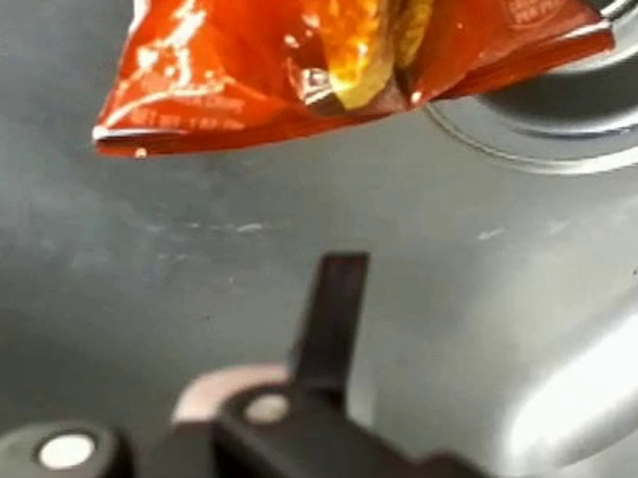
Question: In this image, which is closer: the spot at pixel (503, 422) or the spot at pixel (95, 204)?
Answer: The spot at pixel (95, 204) is closer to the camera.

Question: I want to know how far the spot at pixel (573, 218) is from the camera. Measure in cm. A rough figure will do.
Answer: Estimated at 39 cm.

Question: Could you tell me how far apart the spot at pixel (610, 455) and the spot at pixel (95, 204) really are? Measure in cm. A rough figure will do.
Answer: Estimated: 21 cm.

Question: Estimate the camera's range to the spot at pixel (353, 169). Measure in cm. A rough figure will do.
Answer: Approximately 37 cm.

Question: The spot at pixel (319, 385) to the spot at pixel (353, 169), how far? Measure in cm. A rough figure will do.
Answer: My estimate is 25 cm.

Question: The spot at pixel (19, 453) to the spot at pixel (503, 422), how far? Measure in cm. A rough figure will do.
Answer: 35 cm

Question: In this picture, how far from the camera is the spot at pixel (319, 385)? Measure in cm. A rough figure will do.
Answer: Depth: 13 cm.

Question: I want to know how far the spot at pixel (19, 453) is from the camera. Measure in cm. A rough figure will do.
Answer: It's roughly 11 cm from the lens.

